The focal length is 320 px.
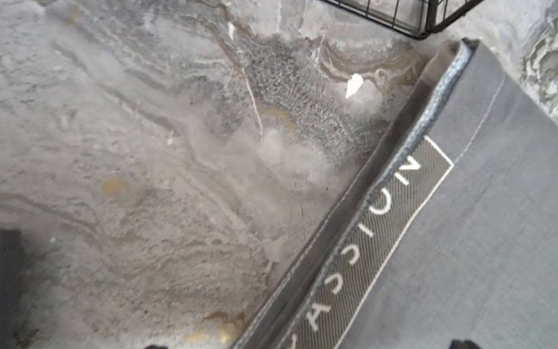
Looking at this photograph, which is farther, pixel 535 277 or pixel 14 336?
pixel 535 277

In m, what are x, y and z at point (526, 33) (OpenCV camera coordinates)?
(0.140, -0.075, 0.167)

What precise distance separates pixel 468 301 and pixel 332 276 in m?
0.077

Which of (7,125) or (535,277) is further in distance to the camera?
(535,277)

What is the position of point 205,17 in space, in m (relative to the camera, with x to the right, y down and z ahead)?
(-0.032, -0.065, 0.146)

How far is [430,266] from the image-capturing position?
0.152 metres

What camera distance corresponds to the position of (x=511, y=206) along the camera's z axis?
158mm

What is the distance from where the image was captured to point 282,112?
0.149 metres

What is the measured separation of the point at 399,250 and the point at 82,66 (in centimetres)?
15.8

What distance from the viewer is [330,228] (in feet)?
0.475

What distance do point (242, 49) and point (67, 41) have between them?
70mm

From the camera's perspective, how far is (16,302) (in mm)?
131

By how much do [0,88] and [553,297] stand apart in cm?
27.1

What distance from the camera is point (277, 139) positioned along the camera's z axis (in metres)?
0.148

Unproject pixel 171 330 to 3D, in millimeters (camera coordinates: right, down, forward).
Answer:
(-43, 60, 139)

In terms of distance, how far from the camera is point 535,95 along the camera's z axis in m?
0.165

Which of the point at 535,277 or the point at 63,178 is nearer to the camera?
the point at 63,178

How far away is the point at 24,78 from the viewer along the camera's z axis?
0.450 feet

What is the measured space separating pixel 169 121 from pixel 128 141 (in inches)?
0.71

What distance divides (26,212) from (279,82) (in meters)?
0.112

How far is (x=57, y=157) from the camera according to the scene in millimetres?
137
